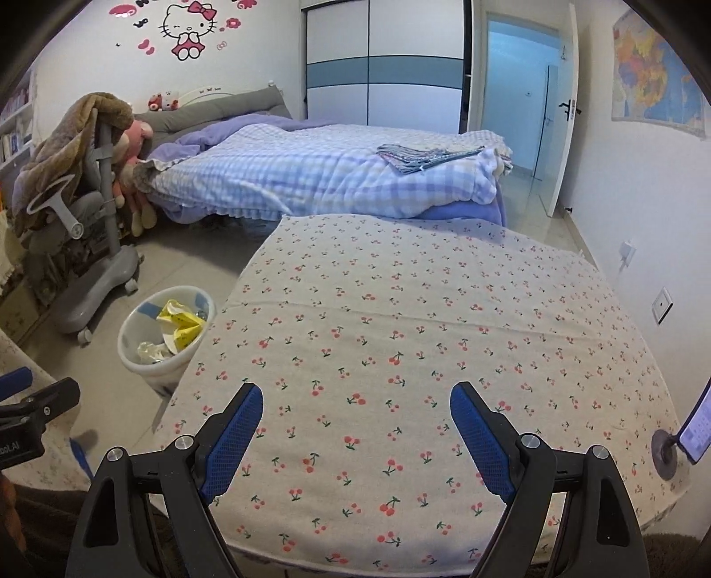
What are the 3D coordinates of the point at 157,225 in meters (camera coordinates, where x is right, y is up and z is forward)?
(-1.274, 0.558, 1.340)

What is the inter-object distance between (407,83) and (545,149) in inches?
91.43

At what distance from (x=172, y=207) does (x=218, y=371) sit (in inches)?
49.40

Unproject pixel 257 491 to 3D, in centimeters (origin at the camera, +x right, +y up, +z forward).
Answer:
(-8.3, -14.8, 18.1)

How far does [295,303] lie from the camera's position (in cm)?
35.9

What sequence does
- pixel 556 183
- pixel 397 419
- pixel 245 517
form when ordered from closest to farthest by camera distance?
pixel 245 517
pixel 397 419
pixel 556 183

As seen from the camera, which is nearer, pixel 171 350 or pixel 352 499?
pixel 352 499

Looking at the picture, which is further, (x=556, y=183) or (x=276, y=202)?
(x=556, y=183)

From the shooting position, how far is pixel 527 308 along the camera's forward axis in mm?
358

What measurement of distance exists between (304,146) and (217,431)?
930 millimetres

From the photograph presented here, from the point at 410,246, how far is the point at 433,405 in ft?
1.006

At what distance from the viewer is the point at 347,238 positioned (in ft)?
1.619

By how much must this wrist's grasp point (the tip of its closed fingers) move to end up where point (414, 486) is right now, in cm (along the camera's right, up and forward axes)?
(4.6, -10.6, 6.0)

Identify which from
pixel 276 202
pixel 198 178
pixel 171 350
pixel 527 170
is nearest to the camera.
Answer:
pixel 171 350

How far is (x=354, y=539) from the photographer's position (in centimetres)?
15.7

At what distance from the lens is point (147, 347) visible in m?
0.339

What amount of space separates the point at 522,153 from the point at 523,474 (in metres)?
4.292

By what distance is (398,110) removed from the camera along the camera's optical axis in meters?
1.933

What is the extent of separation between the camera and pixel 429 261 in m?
0.442

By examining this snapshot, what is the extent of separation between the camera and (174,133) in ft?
3.847

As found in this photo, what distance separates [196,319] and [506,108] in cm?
424.9

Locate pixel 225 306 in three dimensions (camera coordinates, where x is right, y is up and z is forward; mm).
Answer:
(-194, 10, 370)

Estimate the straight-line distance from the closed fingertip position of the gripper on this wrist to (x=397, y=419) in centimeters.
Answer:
13.1

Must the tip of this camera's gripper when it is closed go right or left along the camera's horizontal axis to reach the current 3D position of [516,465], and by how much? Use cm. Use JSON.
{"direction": "right", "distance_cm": 4.4}

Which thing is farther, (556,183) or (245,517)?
(556,183)

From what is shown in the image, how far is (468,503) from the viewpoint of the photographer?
0.567 ft

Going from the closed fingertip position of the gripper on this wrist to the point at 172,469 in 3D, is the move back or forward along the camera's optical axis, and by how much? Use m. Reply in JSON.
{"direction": "back", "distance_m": 0.075}
